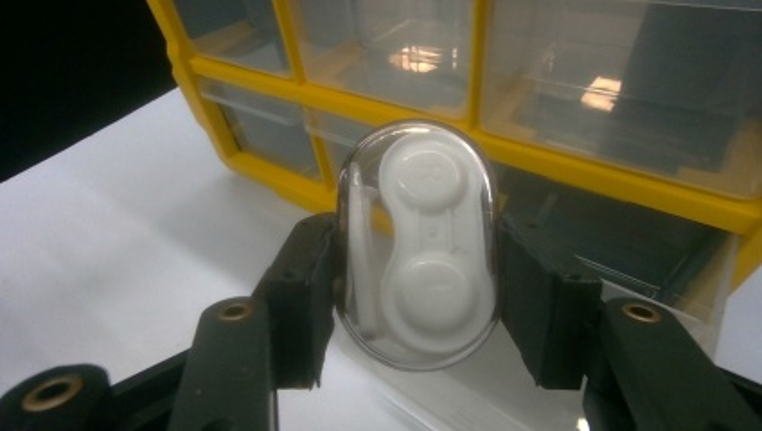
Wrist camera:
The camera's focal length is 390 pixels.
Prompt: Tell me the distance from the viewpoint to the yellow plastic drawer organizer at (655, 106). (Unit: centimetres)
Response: 14.6 cm

